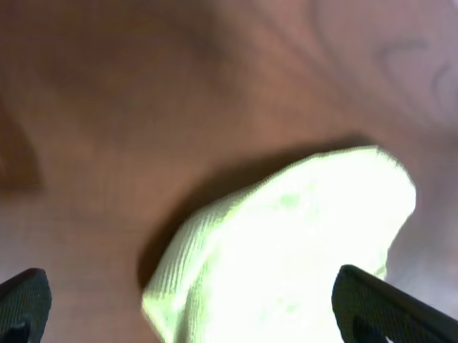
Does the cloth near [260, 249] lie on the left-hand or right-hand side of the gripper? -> Right
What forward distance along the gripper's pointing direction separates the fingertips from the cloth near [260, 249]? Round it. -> 9 centimeters
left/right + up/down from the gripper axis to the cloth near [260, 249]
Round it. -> Right 5 centimeters, then down 6 centimeters
